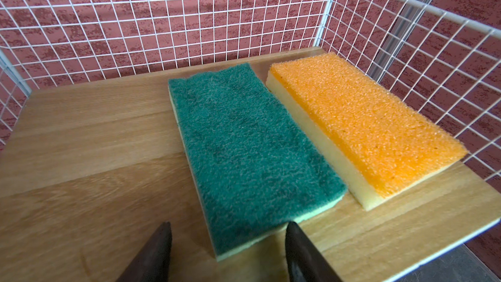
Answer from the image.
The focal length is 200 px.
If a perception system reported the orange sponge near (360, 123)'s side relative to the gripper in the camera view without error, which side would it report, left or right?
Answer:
right
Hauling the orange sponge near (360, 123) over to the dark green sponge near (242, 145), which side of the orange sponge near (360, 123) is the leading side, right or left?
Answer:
left
